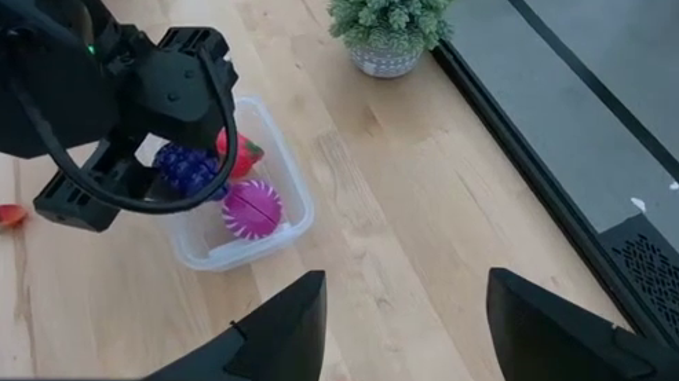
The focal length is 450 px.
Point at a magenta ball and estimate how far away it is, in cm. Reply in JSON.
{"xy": [252, 202], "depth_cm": 39.7}
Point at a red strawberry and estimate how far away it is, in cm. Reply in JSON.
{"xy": [248, 153], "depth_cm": 43.6}
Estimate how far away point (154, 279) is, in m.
0.406
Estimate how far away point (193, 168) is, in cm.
34.0
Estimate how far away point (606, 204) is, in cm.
147.8
